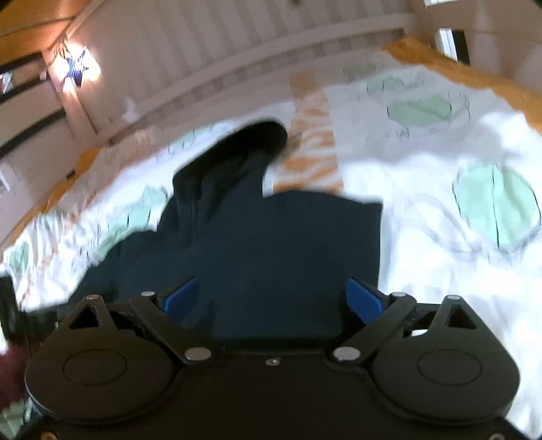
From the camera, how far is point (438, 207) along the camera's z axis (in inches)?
7.81

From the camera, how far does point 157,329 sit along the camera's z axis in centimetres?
6.4

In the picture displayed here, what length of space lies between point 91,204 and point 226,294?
2.730 feet

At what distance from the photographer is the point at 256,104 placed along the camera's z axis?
804 millimetres

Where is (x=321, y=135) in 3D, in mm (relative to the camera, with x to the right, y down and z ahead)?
(82, -152, 422)

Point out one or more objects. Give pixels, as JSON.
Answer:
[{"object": "lit star lamp", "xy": [76, 68]}]

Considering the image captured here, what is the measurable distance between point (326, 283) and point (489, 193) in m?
0.190

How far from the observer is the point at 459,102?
0.308m

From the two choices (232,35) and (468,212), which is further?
(232,35)

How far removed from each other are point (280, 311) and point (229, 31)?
45.49 inches

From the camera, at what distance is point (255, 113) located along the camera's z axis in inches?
28.54

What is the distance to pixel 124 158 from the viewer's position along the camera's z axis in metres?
1.053

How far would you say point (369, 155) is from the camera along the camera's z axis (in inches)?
12.36

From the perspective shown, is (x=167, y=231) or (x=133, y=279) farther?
(x=167, y=231)

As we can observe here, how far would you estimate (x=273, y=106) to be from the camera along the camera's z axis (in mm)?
717

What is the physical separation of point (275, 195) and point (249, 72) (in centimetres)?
94.7

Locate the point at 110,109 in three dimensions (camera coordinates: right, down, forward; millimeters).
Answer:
(-961, -657, 1136)

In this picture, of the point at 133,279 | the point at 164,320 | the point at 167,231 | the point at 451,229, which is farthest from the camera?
the point at 167,231
